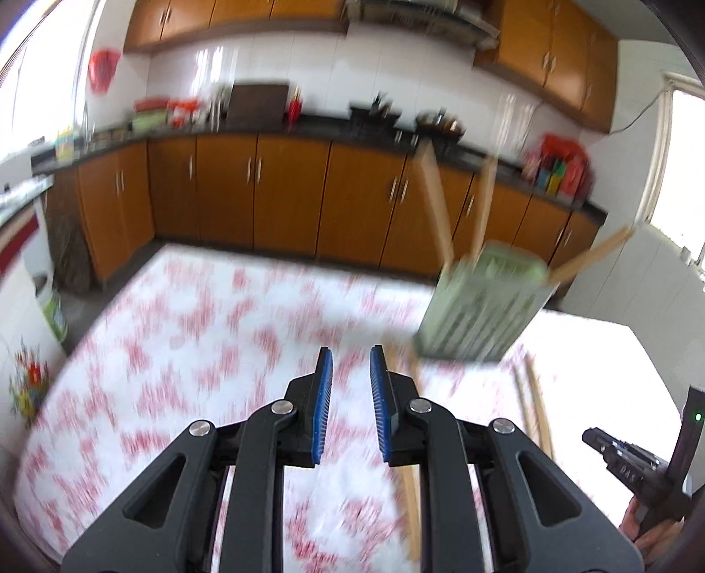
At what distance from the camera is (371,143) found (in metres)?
1.158

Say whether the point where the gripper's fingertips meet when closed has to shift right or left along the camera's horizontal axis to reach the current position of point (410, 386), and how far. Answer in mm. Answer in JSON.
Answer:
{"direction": "right", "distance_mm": 21}

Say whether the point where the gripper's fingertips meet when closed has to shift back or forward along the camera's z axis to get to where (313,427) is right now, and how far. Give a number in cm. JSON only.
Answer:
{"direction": "back", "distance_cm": 5.9}

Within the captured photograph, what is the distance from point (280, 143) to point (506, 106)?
1.576 m

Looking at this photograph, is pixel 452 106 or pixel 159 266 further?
pixel 452 106

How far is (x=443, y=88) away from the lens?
137.4 centimetres

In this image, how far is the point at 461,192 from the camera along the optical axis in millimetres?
1275

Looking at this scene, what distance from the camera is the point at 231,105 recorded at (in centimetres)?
139.2

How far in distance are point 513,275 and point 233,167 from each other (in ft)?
4.503

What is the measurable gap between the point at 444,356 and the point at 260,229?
1.347m

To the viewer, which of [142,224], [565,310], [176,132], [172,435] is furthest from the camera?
[565,310]

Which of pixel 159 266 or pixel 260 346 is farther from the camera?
pixel 159 266

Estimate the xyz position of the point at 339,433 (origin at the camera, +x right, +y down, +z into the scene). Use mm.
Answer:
(-11, 135, 225)

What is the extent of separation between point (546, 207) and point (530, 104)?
2.928 ft

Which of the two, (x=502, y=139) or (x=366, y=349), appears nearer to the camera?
(x=366, y=349)

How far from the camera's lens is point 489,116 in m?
1.448

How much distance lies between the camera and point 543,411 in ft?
0.858

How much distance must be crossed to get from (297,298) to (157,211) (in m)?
1.598

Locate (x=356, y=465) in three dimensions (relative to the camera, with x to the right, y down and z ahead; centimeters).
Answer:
(0.4, 15.5, 20.0)

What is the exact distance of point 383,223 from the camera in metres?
1.402

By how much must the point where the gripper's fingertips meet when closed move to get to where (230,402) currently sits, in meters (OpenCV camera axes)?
(-0.115, 0.076, 0.094)

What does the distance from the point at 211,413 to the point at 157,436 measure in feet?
0.205

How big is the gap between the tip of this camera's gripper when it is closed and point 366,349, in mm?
190

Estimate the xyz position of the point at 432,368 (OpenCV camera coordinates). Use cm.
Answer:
(9.7, 9.8, 30.6)

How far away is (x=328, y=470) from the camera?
0.629 feet

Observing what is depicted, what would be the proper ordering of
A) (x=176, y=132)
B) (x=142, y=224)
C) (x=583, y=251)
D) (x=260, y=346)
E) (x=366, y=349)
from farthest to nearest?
(x=583, y=251), (x=142, y=224), (x=176, y=132), (x=366, y=349), (x=260, y=346)

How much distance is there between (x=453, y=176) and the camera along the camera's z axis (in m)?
1.227
